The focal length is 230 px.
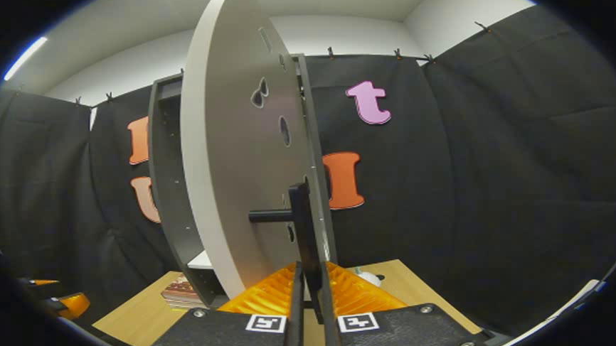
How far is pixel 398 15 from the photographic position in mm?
1431

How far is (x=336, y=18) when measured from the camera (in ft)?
4.913

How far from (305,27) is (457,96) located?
1.345 m

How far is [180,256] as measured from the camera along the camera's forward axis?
52.6 centimetres

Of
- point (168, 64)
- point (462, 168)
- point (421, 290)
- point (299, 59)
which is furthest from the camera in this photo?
point (168, 64)

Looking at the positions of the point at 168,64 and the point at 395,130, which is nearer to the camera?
the point at 395,130

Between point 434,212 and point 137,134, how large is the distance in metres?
1.525

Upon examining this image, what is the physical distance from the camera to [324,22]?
149.0 centimetres

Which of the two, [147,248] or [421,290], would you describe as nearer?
[421,290]

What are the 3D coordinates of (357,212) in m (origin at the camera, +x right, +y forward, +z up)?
(0.211, 0.939, -0.189)

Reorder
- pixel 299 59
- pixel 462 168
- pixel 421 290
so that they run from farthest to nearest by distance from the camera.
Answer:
pixel 462 168 → pixel 421 290 → pixel 299 59

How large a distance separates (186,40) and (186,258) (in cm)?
197.1

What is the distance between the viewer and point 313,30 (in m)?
1.480

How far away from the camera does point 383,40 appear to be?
1.489 metres

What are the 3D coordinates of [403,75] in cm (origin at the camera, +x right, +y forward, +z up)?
(46.1, 93.5, 53.6)

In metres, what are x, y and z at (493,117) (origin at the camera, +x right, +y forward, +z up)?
(0.753, 0.667, 0.261)

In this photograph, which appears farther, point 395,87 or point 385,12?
point 385,12

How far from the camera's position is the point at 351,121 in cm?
94.4

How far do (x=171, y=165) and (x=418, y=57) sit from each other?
4.023 feet

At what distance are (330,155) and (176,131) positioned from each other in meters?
0.612

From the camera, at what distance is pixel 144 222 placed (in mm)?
932

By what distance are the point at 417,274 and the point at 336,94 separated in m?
1.046

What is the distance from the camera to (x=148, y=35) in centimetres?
133.9
